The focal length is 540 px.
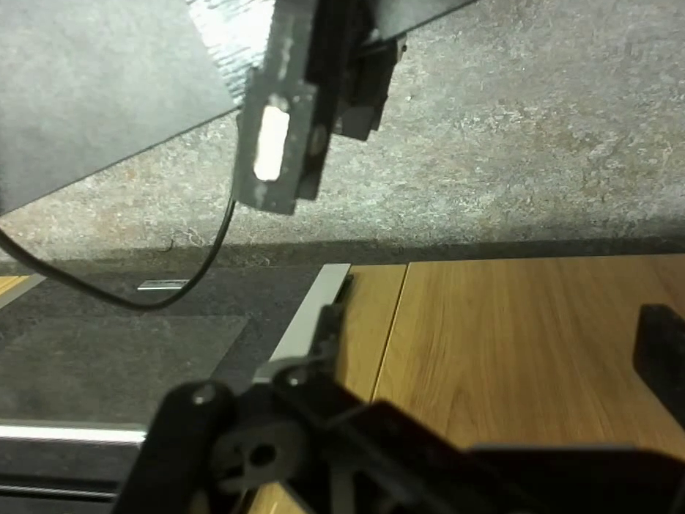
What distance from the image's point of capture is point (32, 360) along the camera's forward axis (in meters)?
0.71

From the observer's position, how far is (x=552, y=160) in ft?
2.83

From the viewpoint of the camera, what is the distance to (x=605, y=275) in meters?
0.76

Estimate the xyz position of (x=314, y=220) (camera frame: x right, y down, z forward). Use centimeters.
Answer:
(-5.1, -6.8, 100.4)

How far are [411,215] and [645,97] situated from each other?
41.5cm

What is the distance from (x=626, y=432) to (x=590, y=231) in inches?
19.13

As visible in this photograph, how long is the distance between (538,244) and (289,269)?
437mm

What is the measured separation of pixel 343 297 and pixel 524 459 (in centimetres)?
71.2

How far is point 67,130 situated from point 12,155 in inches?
0.86

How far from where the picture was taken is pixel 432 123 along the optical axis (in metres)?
0.88

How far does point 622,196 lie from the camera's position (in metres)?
0.86

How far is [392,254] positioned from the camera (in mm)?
999

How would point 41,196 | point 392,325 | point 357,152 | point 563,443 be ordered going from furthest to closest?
1. point 357,152
2. point 392,325
3. point 563,443
4. point 41,196

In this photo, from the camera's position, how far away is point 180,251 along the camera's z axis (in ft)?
3.60

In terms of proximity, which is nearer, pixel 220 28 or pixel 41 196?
pixel 220 28

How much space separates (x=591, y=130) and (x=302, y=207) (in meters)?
0.51

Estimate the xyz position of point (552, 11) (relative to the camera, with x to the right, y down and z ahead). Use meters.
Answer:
(0.309, -0.363, 0.772)

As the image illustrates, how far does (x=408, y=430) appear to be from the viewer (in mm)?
91

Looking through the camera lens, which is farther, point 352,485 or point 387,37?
point 387,37

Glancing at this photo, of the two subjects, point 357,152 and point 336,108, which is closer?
point 336,108

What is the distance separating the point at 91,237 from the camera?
113.5 centimetres

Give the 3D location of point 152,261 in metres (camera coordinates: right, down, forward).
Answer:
(-0.383, 0.009, 1.123)

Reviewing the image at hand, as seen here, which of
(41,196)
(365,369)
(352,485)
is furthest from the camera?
(365,369)
